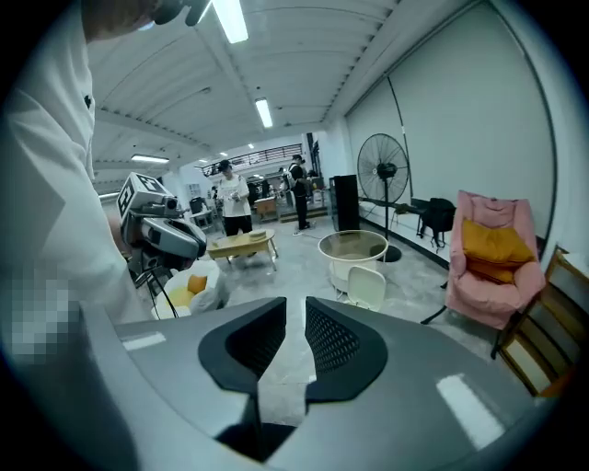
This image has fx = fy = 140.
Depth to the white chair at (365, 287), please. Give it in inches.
22.4 in.
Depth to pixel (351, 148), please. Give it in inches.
120.6 in.
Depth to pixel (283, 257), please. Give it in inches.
82.8 in.
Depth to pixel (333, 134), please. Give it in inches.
133.8 in.
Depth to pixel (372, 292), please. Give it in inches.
21.6 in.
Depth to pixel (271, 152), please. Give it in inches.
195.0 in.
